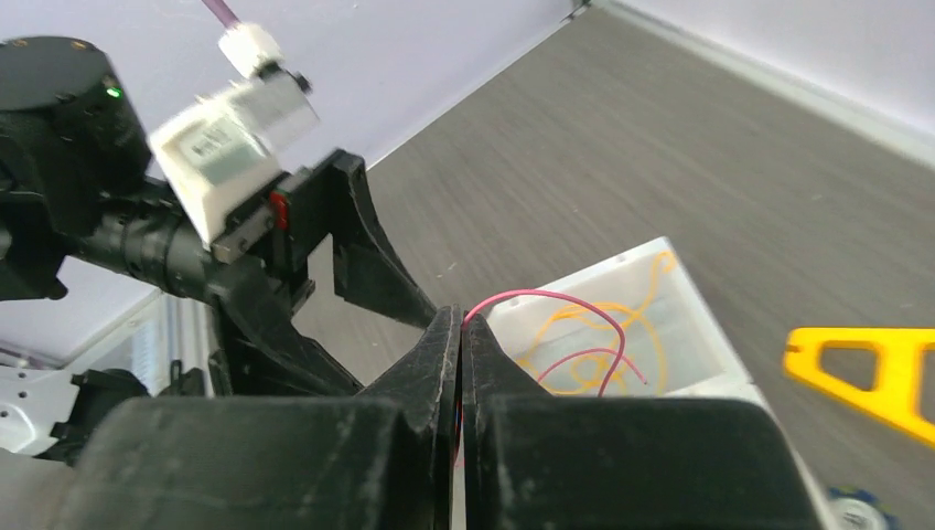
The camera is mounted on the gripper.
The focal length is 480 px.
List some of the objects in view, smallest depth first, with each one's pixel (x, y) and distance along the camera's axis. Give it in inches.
1. yellow plastic handle: [893, 401], 11.9 in
2. white box: [684, 350], 15.0 in

